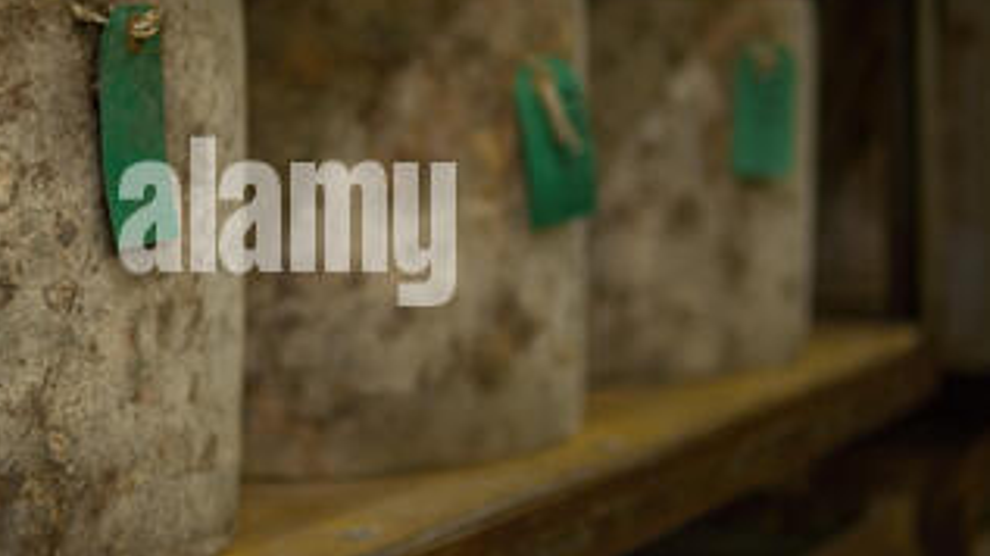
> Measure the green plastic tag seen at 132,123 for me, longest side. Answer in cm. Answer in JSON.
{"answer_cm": 9.8}
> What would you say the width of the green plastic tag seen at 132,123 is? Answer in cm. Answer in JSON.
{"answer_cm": 2.6}
